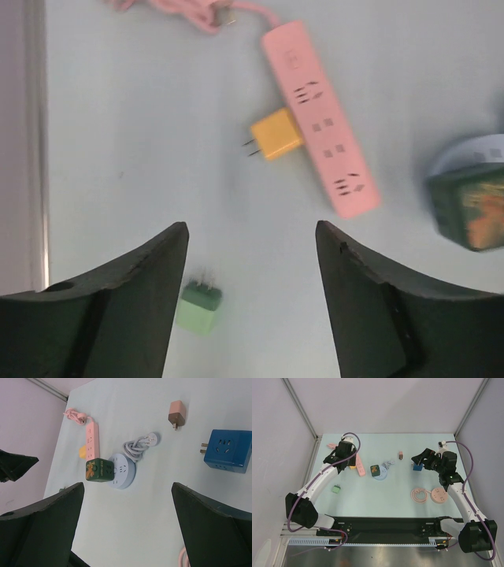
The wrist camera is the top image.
Checking alignment with the yellow plug @ (273, 135): does the arm go left or right?
Options: left | right
right
how far forward along the gripper's pointing direction is the pink power strip @ (321, 118) relative to the finger tips
Options: 6.4 inches | 4.1 inches
6.4 inches
The distance from the gripper fingertips to the dark green cube @ (472, 205) is what?
Options: 6.7 inches | 9.4 inches
6.7 inches
If I wanted my jaws lined up with the pink power strip @ (321, 118), how far would I slide sideways?
Options: 2.7 inches right | 2.7 inches left
2.7 inches right
I need the approach-axis distance from the fingertips to the yellow plug @ (273, 135).
Options: 3.0 inches | 6.3 inches
6.3 inches
